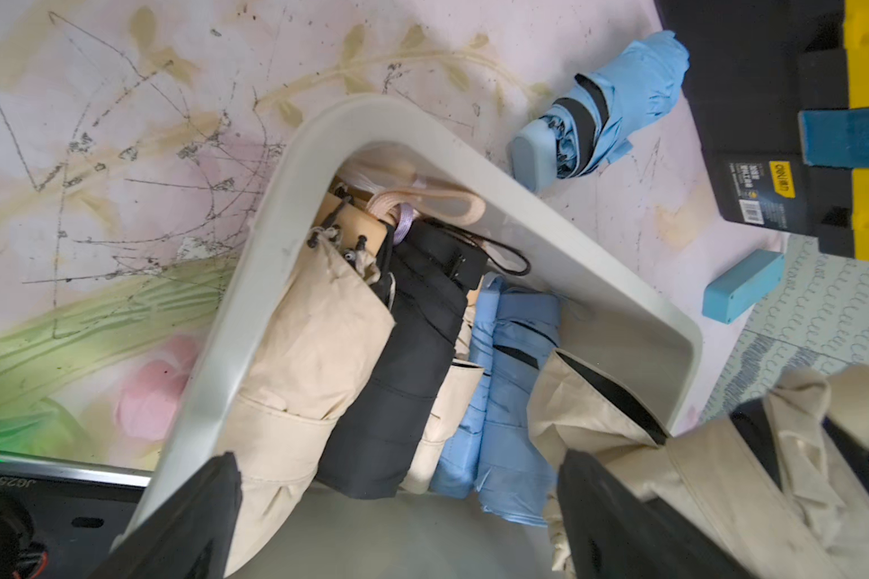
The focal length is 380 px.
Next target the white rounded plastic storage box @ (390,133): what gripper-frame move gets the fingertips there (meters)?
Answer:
Left: 0.003 metres, up: 0.068 metres, forward: 0.058 metres
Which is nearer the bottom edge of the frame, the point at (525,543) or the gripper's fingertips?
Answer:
The point at (525,543)
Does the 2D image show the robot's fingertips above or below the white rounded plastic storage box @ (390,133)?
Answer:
Below
